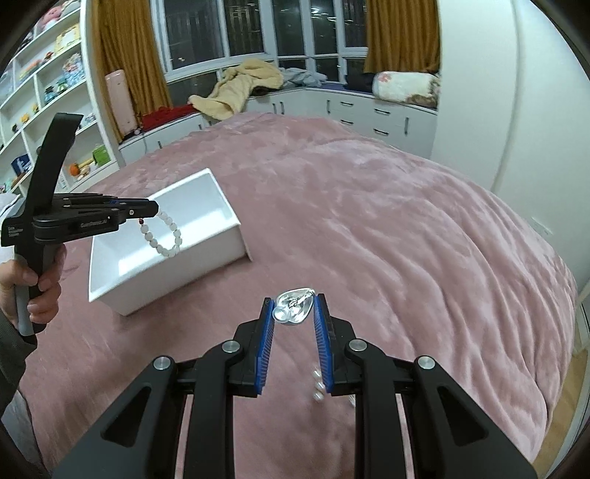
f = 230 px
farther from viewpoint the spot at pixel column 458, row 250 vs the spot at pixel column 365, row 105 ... the spot at pixel column 365, row 105
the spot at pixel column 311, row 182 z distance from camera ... 20.9in
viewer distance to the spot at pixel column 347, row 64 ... 74.1in
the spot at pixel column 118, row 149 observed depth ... 44.7in
